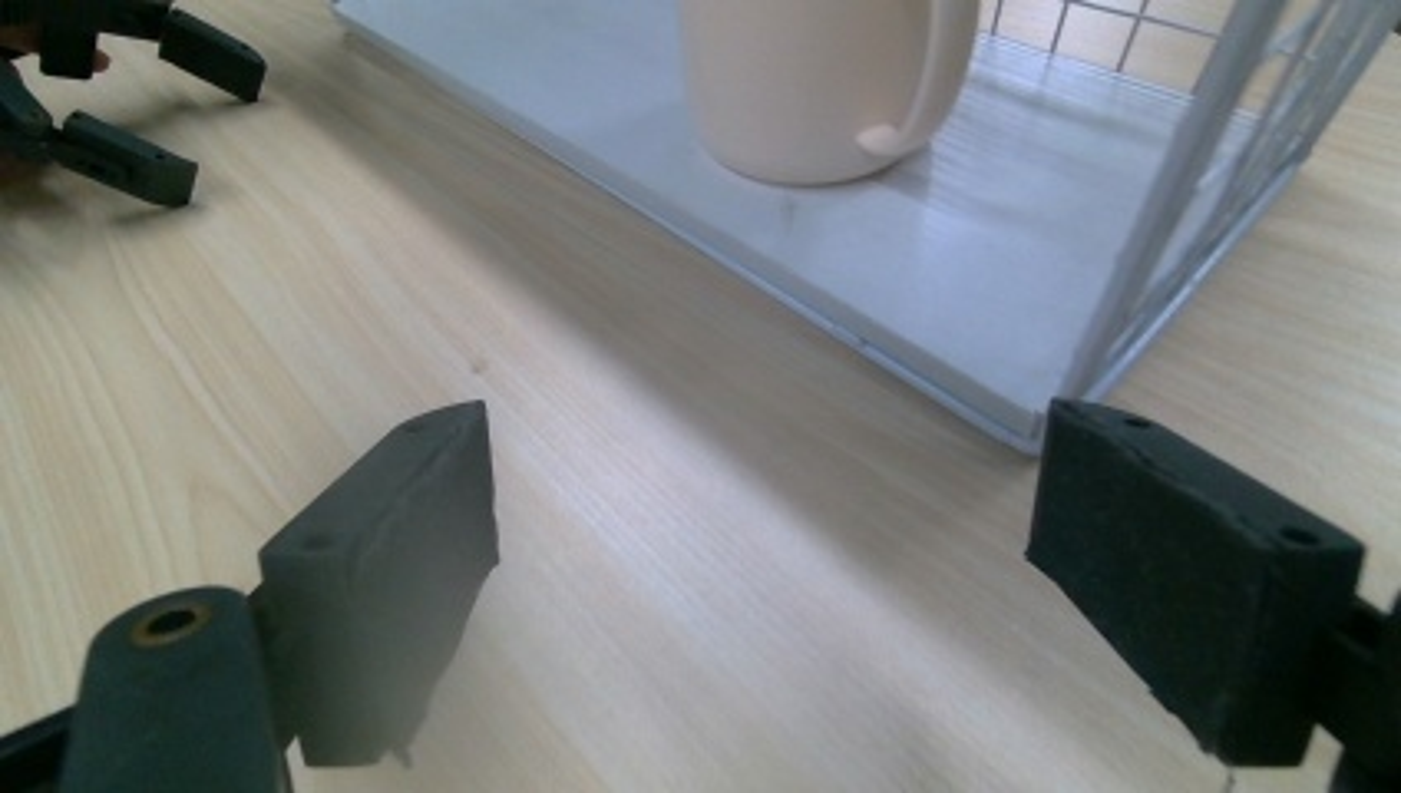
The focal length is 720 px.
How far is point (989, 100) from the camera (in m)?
0.251
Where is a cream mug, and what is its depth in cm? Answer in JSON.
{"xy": [824, 77], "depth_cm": 19.5}
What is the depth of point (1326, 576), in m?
0.063
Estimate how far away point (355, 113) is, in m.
0.324
